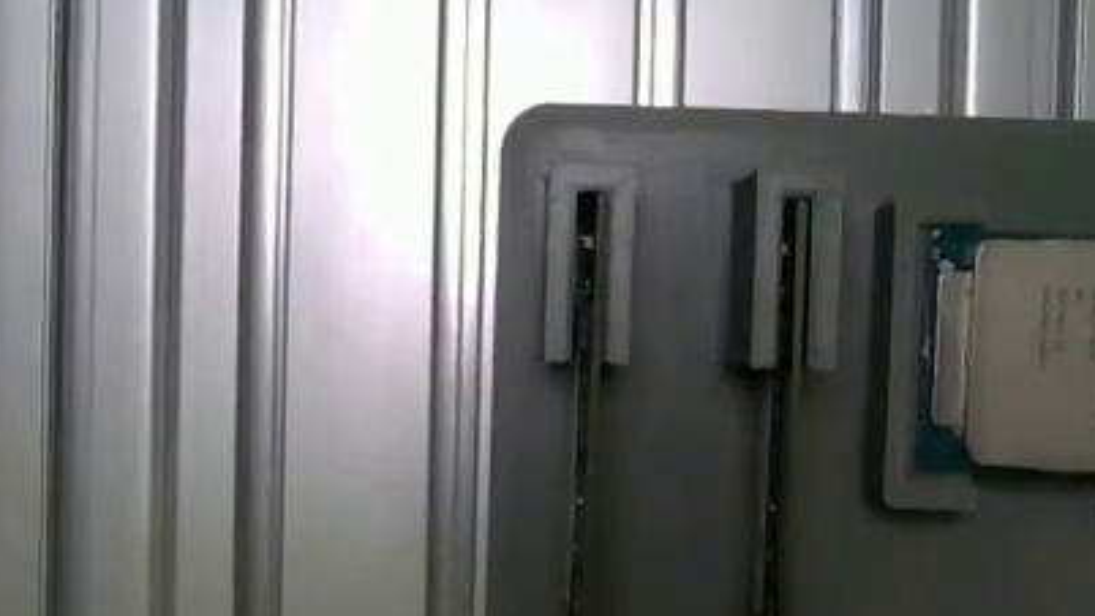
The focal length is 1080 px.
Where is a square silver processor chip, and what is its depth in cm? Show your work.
Pixel: (1074, 336)
Opposite edges: (1069, 472), (1079, 241)
Apparent size = √((1079 − 1069)² + (472 − 241)²) = 231 px
Real size ≈ 4.2 cm
Distance from the camera = focal length × real size / apparent size = 1080 × 4.2 / 231 = 19.6 cm
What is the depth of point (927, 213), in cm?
19.9
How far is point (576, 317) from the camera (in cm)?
19.0
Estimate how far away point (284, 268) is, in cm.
22.0
